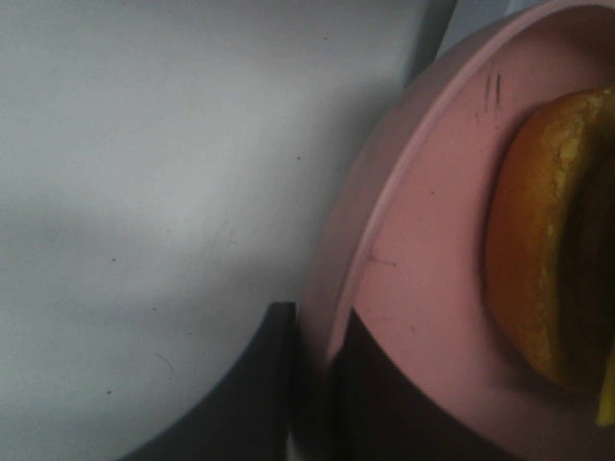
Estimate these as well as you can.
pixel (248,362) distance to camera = 8.7cm
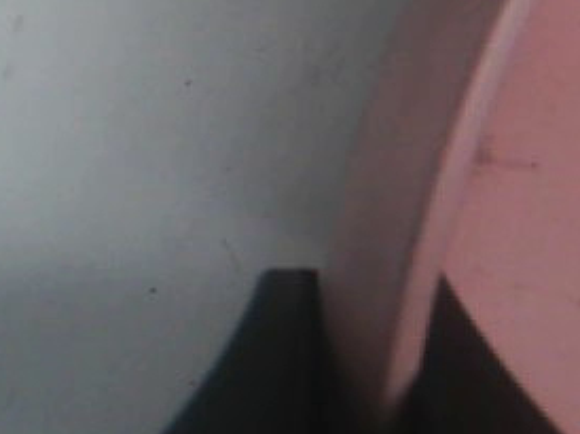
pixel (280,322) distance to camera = 10.4cm
